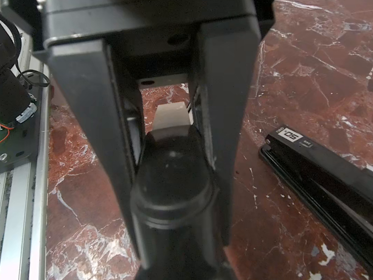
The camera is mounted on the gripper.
The black stapler at (360, 191): left or right of the hand? Answer: Right.
Along the gripper's forward direction, how far do the fingertips have left to the black stapler at (360, 191)? Answer: ~2.8 inches.
